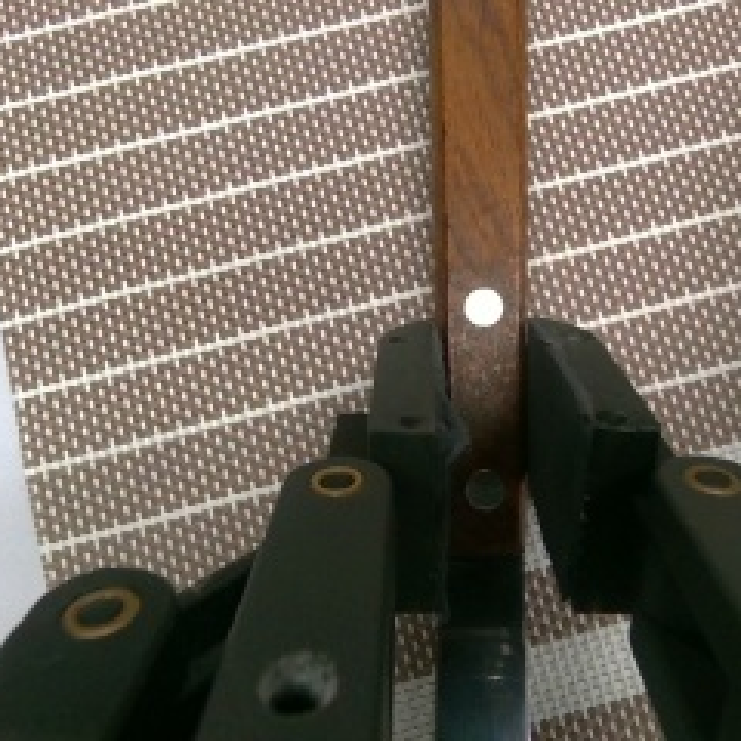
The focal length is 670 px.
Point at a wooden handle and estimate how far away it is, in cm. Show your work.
Position in the image: (480, 38)
Endpoints: (436, 277), (523, 277)
Size in the image = 523 - 436 = 87 px
True size ~ 1.2 cm
Distance = focal length * true size / size in the image = 670 * 1.2 / 87 = 9.2 cm
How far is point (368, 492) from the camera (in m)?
0.07
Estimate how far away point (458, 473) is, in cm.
9.5
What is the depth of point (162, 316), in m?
0.12
